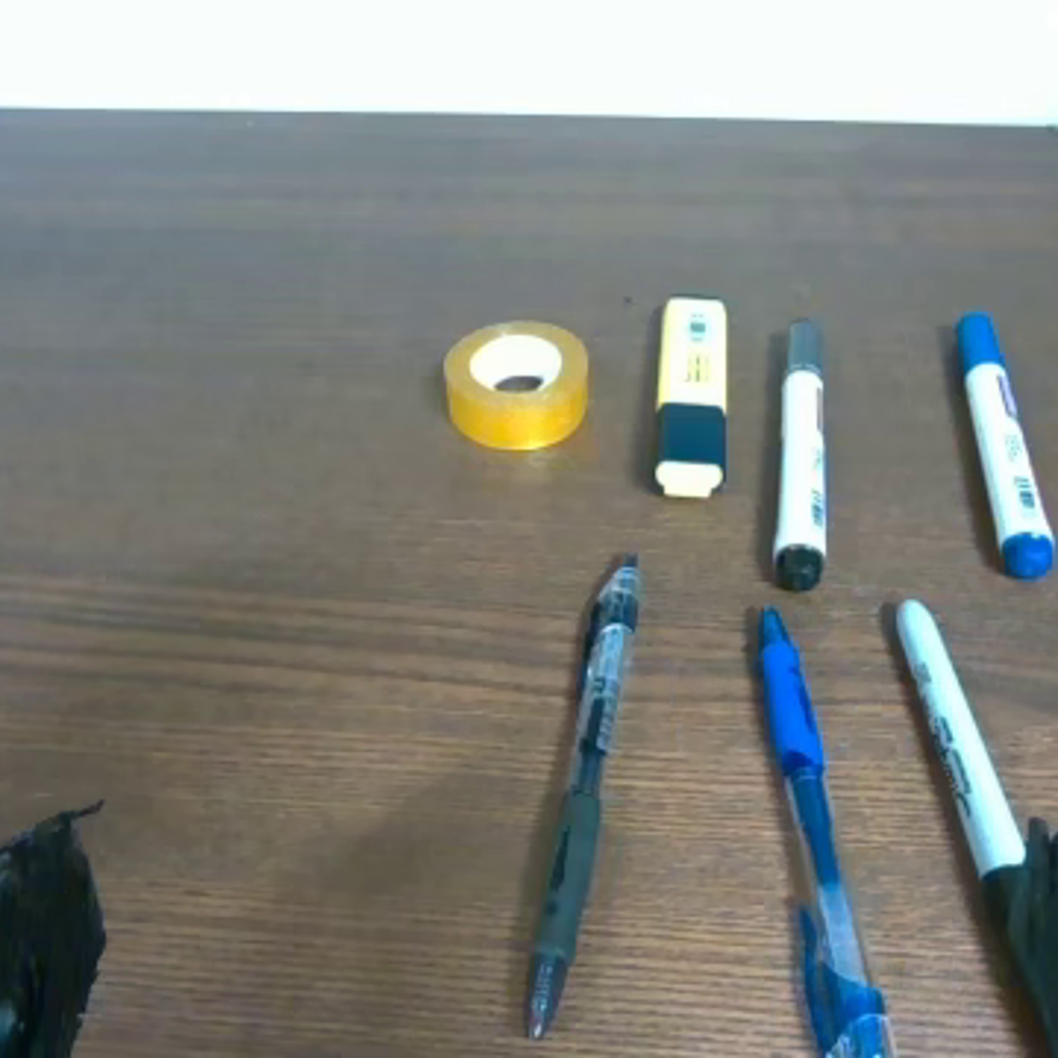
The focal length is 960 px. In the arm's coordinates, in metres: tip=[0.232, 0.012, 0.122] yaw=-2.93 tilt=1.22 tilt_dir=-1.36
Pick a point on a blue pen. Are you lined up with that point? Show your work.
Blue pen: at (841, 994)
Going straight down, the gripper lands: below the picture
Error right in the picture: about 0.059 m
Error up in the picture: about 0.032 m
Picture right, in the arm's axes = (cos(yaw), sin(yaw)) = (cos(-2.93), sin(-2.93)) = (-0.978, -0.210)
Picture up, in the arm's axes = (-sin(yaw), cos(yaw)) = (0.210, -0.978)
Move = error right * picture right + error up * picture up = 0.059 * (-0.978, -0.210) + 0.032 * (0.210, -0.978) = (-0.051, -0.044) m
Target = tip + move = (0.232, 0.012) + (-0.051, -0.044) = (0.181, -0.032) m
Distance to move = sqrt((-0.051)^2 + (-0.044)^2) = 0.067 m
Lined up (within 0.02 m)? 0.067 >= 0.02, so no
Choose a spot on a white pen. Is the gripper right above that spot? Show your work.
White pen: at (997, 847)
Going straight down, the gripper lands: below the picture
Error right in the picture: about 0.102 m
Error up in the picture: about 0.066 m
Picture right, in the arm's axes = (cos(yaw), sin(yaw)) = (cos(-2.93), sin(-2.93)) = (-0.978, -0.210)
Picture up, in the arm's axes = (-sin(yaw), cos(yaw)) = (0.210, -0.978)
Move = error right * picture right + error up * picture up = 0.102 * (-0.978, -0.210) + 0.066 * (0.210, -0.978) = (-0.086, -0.086) m
Target = tip + move = (0.232, 0.012) + (-0.086, -0.086) = (0.146, -0.074) m
Distance to move = sqrt((-0.086)^2 + (-0.086)^2) = 0.122 m
Lined up (within 0.02 m)? 0.122 >= 0.02, so no
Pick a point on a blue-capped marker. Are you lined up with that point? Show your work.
Blue-capped marker: at (1024, 530)
Going straight down, the gripper lands: below the picture
Error right in the picture: about 0.142 m
Error up in the picture: about 0.170 m
Picture right, in the arm's axes = (cos(yaw), sin(yaw)) = (cos(-2.93), sin(-2.93)) = (-0.978, -0.210)
Picture up, in the arm's axes = (-sin(yaw), cos(yaw)) = (0.210, -0.978)
Move = error right * picture right + error up * picture up = 0.142 * (-0.978, -0.210) + 0.170 * (0.210, -0.978) = (-0.103, -0.196) m
Target = tip + move = (0.232, 0.012) + (-0.103, -0.196) = (0.129, -0.184) m
Distance to move = sqrt((-0.103)^2 + (-0.196)^2) = 0.221 m
Lined up (within 0.02 m)? 0.221 >= 0.02, so no
